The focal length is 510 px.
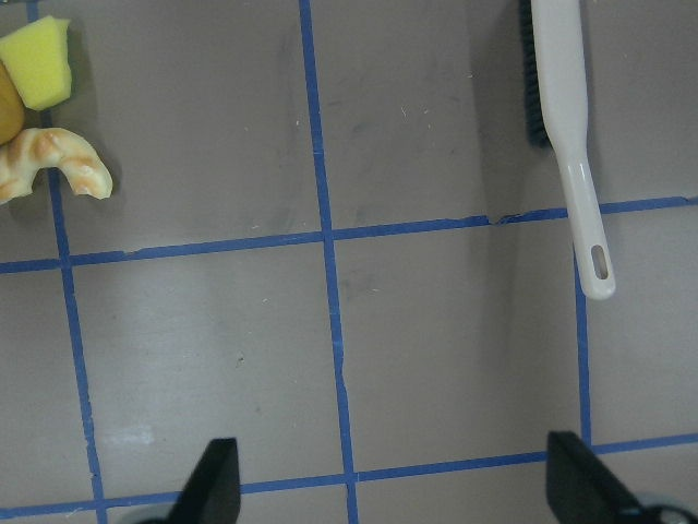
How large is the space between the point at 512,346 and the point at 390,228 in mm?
165

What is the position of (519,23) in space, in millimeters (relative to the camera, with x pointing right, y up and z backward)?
(155, 220, -462)

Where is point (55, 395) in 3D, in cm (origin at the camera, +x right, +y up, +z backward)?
(-28.0, -12.5, -47.9)

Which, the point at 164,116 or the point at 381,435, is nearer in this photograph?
the point at 164,116

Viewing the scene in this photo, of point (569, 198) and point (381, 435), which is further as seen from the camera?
point (381, 435)

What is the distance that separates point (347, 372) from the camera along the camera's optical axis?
1.600 feet

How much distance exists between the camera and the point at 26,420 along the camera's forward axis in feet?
1.576

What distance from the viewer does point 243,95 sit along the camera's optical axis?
45.9cm

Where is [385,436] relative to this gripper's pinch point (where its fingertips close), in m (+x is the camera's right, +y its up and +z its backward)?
(0.022, -0.111, -0.335)

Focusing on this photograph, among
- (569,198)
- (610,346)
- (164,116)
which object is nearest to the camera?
(569,198)

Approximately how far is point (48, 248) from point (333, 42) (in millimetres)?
323

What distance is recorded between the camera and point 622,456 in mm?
506

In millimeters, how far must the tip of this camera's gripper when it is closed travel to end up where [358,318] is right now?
323

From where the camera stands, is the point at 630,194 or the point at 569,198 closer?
the point at 569,198

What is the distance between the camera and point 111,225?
467 mm

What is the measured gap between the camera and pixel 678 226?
1.593 ft

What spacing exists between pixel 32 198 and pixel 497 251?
1.431 ft

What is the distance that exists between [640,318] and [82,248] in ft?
1.760

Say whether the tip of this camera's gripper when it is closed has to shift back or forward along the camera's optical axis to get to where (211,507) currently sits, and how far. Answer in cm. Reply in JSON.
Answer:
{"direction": "back", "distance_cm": 4.3}

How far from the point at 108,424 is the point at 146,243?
178 millimetres

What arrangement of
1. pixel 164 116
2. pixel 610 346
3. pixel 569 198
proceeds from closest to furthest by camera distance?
pixel 569 198
pixel 164 116
pixel 610 346

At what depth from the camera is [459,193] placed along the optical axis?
0.475 metres

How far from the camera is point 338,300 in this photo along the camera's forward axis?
48.1 cm

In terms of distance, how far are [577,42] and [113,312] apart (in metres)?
0.472

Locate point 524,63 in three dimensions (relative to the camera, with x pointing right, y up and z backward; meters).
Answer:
(0.160, 0.184, -0.465)

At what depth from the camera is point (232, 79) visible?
457 mm

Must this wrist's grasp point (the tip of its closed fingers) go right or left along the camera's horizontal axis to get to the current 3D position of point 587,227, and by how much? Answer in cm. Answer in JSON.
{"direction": "right", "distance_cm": 17.8}
